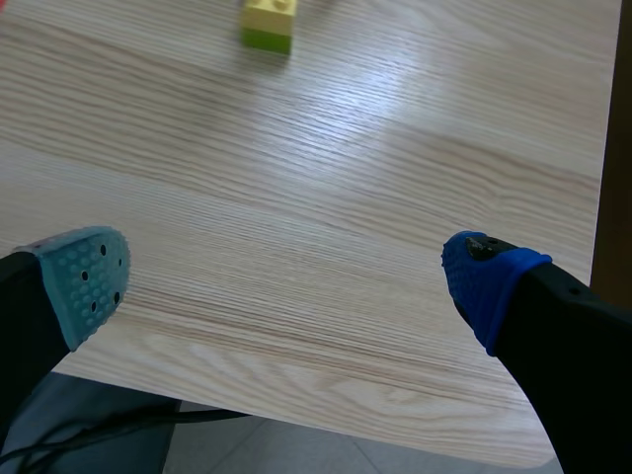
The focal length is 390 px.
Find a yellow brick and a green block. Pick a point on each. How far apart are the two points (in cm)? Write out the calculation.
Yellow brick: pixel (264, 15), depth ≈ 23.4 cm
Green block: pixel (262, 39), depth ≈ 25.6 cm
Offset across the image ≈ 0.6 cm
Depth offset = 25.6 - 23.4 = 2.2 cm
Straight-line distance = √(offset across the image² + depth offset²) = √(0.6² + 2.2²) = 2.3 cm
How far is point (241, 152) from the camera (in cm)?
25.4
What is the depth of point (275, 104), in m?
0.261
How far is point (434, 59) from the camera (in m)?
0.281
